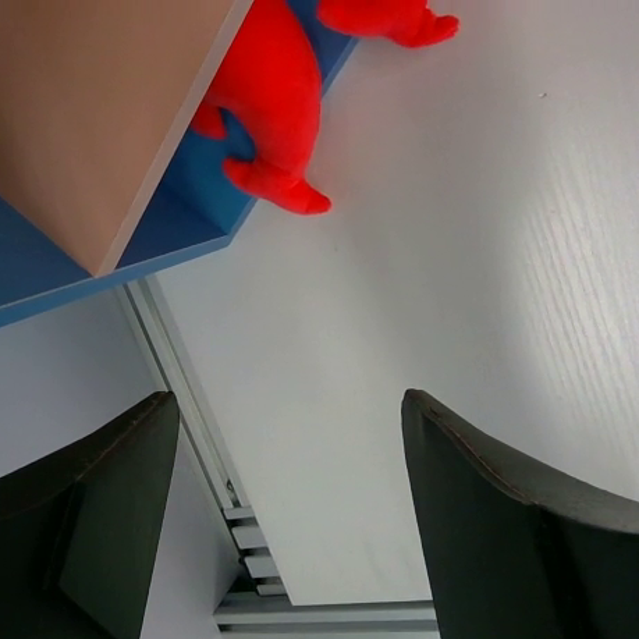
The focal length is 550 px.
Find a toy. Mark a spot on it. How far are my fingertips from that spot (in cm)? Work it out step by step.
Where the fingertips would meet: at (287, 405), depth ≈ 14.9 cm
Toy: at (405, 21), depth ≈ 24.1 cm
Ahead = object depth − fingertip depth = 24.1 − 14.9 = 9.2 cm
Right of the fingertips ≈ 5.3 cm
Down from the fingertips ≈ -15.9 cm
Distance = √(ahead² + right² + down²) = √(9.2² + 5.3² + (-15.9)²) = 19.1 cm
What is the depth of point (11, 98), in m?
0.223
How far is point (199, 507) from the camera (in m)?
0.472
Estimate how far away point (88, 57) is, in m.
0.205
